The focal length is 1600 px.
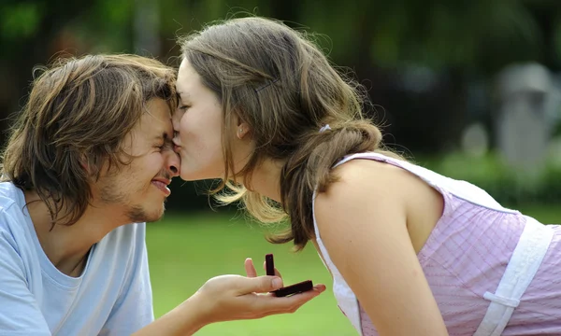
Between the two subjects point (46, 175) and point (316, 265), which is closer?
point (46, 175)

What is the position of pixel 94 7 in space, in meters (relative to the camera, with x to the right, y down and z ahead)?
(-3.40, -2.95, 29.25)

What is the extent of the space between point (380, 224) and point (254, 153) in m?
1.29

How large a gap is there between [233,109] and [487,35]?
25.8 metres

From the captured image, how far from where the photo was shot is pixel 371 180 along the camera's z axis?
17.0 ft

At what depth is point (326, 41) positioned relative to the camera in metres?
27.1

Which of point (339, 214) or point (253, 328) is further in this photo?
point (253, 328)

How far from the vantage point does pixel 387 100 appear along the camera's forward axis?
4419cm

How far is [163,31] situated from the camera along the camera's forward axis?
30641mm

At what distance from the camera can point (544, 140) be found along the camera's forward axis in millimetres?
34156

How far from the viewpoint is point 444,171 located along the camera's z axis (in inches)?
1336

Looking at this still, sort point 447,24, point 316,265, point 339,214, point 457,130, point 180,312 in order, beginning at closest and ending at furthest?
1. point 339,214
2. point 180,312
3. point 316,265
4. point 447,24
5. point 457,130

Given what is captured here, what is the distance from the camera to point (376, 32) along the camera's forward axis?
29.2 meters

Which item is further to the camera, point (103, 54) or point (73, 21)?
point (73, 21)

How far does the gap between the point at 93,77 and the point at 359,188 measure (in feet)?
5.88

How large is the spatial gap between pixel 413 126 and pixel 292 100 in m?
38.8

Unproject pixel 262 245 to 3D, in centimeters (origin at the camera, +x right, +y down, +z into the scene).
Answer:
(-26, 112, 2314)

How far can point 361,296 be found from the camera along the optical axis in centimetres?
514

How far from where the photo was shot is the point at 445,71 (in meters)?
42.6

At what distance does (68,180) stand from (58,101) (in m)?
0.33

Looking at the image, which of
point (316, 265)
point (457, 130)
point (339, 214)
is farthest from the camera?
point (457, 130)

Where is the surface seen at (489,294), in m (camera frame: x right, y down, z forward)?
(0.69, 0.42, 5.29)

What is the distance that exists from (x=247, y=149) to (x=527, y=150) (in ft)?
91.3
